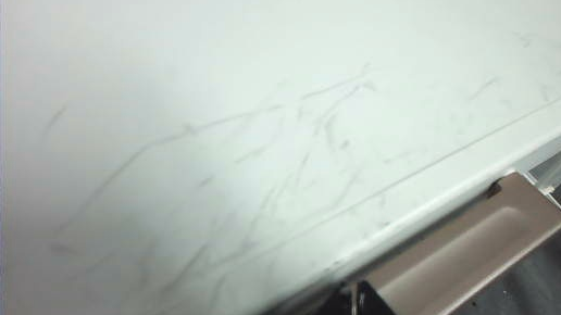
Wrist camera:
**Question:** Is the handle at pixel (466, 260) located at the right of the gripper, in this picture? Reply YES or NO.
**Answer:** YES.

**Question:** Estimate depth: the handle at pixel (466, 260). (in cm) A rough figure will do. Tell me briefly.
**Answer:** The distance between the lens and the handle at pixel (466, 260) is 16 centimeters.

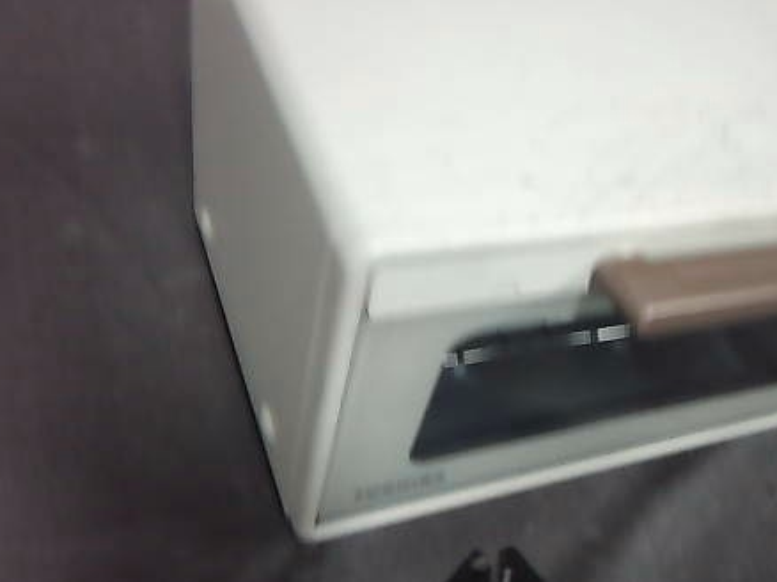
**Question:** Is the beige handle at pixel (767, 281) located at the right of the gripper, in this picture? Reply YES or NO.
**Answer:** YES.

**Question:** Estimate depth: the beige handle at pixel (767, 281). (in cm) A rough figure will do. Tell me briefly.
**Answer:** The distance between the lens and the beige handle at pixel (767, 281) is 26 centimeters.

